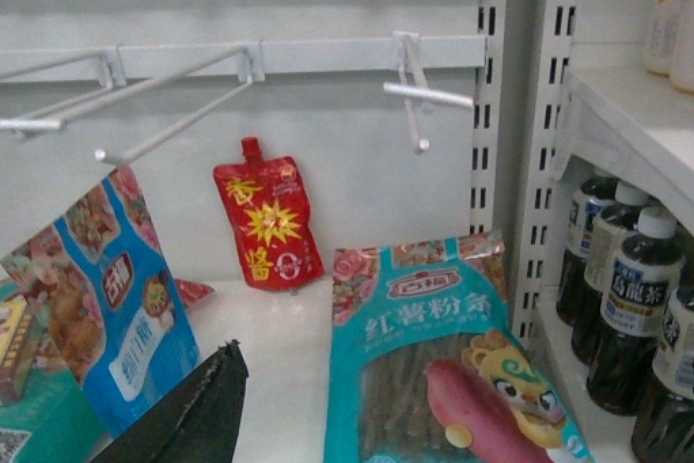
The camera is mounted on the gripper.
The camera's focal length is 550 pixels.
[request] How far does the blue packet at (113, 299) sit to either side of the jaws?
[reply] Probably 204 mm left.
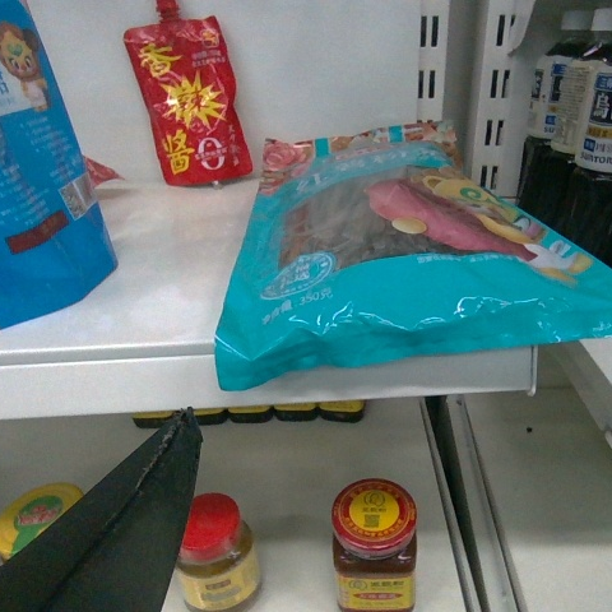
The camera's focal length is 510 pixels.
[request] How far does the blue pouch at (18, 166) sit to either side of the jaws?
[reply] Probably 194 mm left.
